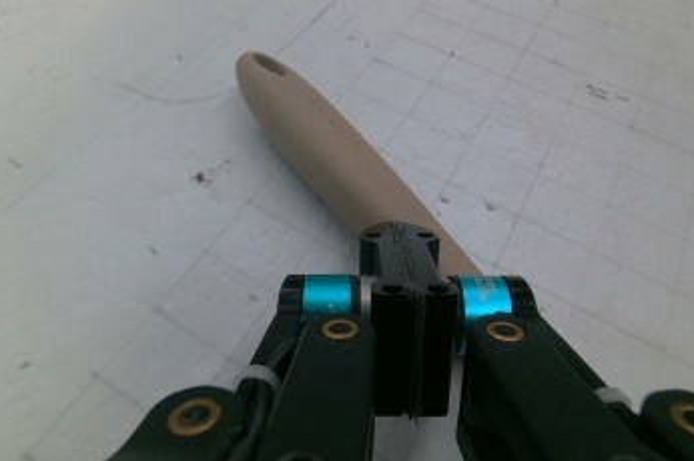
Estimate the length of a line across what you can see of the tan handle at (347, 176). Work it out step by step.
Actual size ~ 1.9 cm
Edges: (325, 198), (374, 151)
Size in pixels = sqrt((374 - 325)**2 + (198 - 151)**2) = 68 px
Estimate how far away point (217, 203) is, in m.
0.130
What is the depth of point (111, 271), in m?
0.117
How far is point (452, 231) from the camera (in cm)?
12.9
